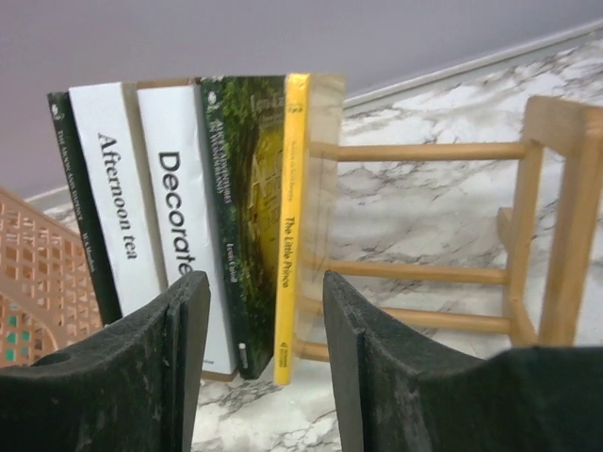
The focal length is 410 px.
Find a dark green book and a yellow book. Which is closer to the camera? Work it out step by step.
Dark green book: pixel (242, 99), depth ~ 26.0 cm
Yellow book: pixel (314, 89), depth ~ 23.2 cm
Compare the depths: 23.2 < 26.0
Closer to the camera: yellow book
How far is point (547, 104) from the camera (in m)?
0.276
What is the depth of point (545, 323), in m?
0.256
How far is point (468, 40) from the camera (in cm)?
52.6
